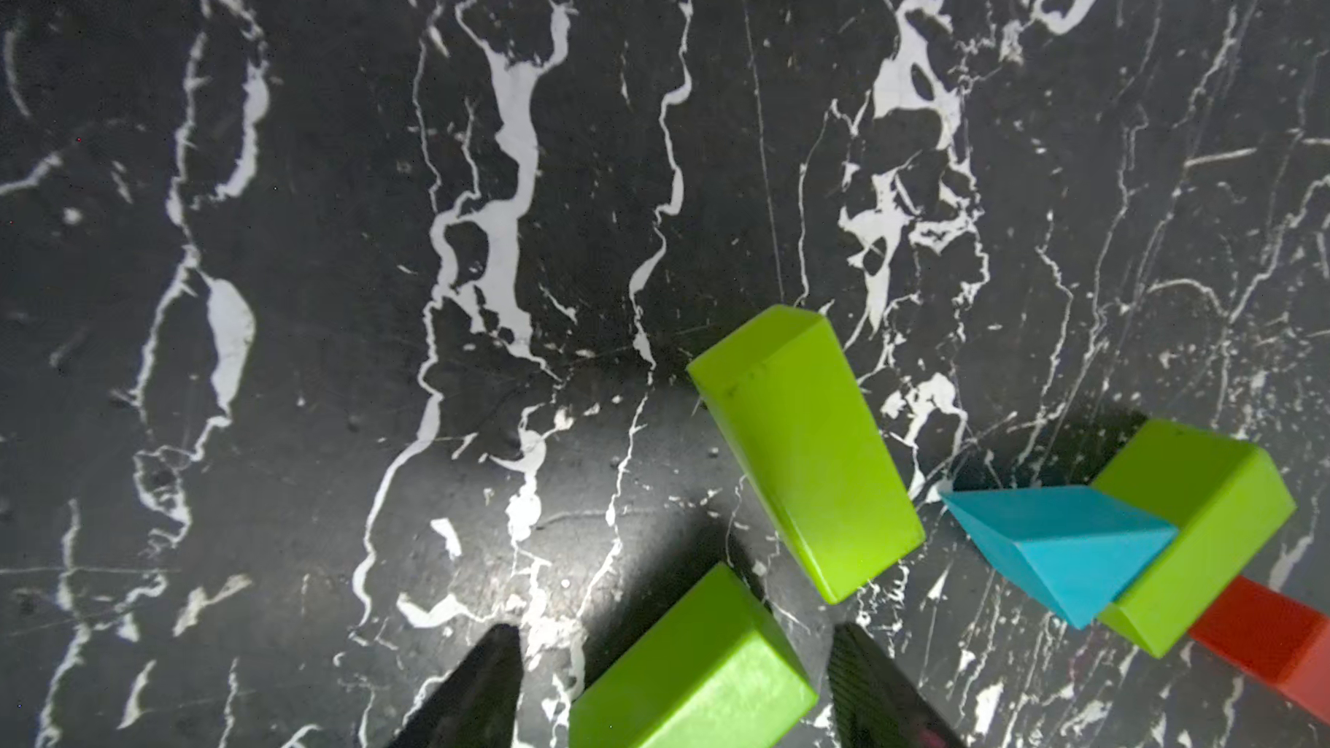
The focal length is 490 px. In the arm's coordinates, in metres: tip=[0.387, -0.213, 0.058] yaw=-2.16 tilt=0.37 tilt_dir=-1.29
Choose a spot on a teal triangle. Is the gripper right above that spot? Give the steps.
Teal triangle: pixel (1070, 543)
Spot straight below the gripper: (643, 541)
Offset right in the picture ≈ 0.108 m
Offset up in the picture ≈ 0.002 m
Picture right, in the arm's axes = (cos(yaw), sin(yaw)) = (cos(-2.16), sin(-2.16)) = (-0.556, -0.831)
Picture up, in the arm's axes = (-sin(yaw), cos(yaw)) = (0.831, -0.556)
Move = offset right × picture right + offset up × picture up = 0.108 × (-0.556, -0.831) + 0.002 × (0.831, -0.556) = (-0.058, -0.091) m
Goal = tip + move = (0.387, -0.213) + (-0.058, -0.091) = (0.329, -0.304) m
Length of the move = √((-0.058)² + (-0.091)²) = 0.108 m
Lined up (within 0.02 m)? 0.108 ≥ 0.02, so no
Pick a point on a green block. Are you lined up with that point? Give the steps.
Green block: pixel (705, 692)
Spot straight below the gripper: (643, 541)
Offset right in the picture ≈ 0.009 m
Offset up in the picture ≈ -0.021 m
Picture right, in the arm's axes = (cos(yaw), sin(yaw)) = (cos(-2.16), sin(-2.16)) = (-0.556, -0.831)
Picture up, in the arm's axes = (-sin(yaw), cos(yaw)) = (0.831, -0.556)
Move = offset right × picture right + offset up × picture up = 0.009 × (-0.556, -0.831) + (-0.021) × (0.831, -0.556) = (-0.022, 0.004) m
Goal = tip + move = (0.387, -0.213) + (-0.022, 0.004) = (0.365, -0.209) m
Length of the move = √((-0.022)² + 0.004²) = 0.022 m
Lined up (within 0.02 m)? 0.022 ≥ 0.02, so no
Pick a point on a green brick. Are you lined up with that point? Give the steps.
Green brick: pixel (1192, 476)
Spot straight below the gripper: (643, 541)
Offset right in the picture ≈ 0.158 m
Offset up in the picture ≈ 0.013 m
Picture right, in the arm's axes = (cos(yaw), sin(yaw)) = (cos(-2.16), sin(-2.16)) = (-0.556, -0.831)
Picture up, in the arm's axes = (-sin(yaw), cos(yaw)) = (0.831, -0.556)
Move = offset right × picture right + offset up × picture up = 0.158 × (-0.556, -0.831) + 0.013 × (0.831, -0.556) = (-0.077, -0.139) m
Goal = tip + move = (0.387, -0.213) + (-0.077, -0.139) = (0.310, -0.352) m
Length of the move = √((-0.077)² + (-0.139)²) = 0.159 m
Lined up (within 0.02 m)? 0.159 ≥ 0.02, so no
